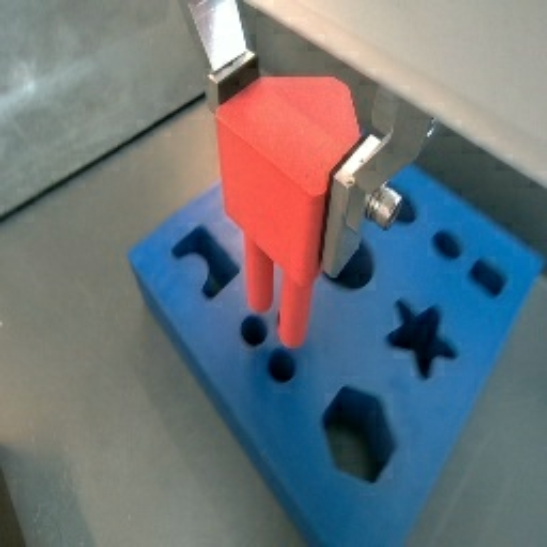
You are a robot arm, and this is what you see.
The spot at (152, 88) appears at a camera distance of 41.2 centimeters.
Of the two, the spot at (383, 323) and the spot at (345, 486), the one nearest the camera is the spot at (345, 486).
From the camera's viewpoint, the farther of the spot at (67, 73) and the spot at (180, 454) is the spot at (67, 73).
